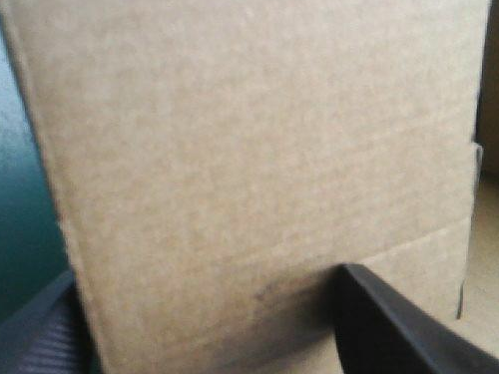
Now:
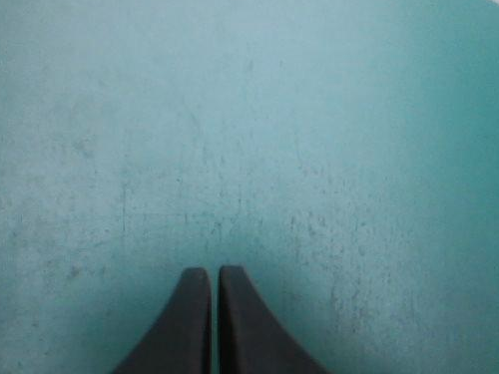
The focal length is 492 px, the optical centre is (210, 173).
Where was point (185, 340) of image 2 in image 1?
on the gripper
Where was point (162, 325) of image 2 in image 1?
on the gripper
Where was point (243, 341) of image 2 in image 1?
on the gripper
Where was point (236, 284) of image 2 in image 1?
on the gripper
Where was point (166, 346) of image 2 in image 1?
on the gripper
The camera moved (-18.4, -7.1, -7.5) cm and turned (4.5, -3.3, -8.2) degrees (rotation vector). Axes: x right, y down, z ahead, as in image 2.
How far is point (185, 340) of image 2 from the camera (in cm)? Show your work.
Match in image 1: it moves with the camera, so can't triangulate
Estimated depth ≈ 8.3 cm
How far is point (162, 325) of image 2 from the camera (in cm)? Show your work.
Match in image 1: it moves with the camera, so can't triangulate
Estimated depth ≈ 8.9 cm
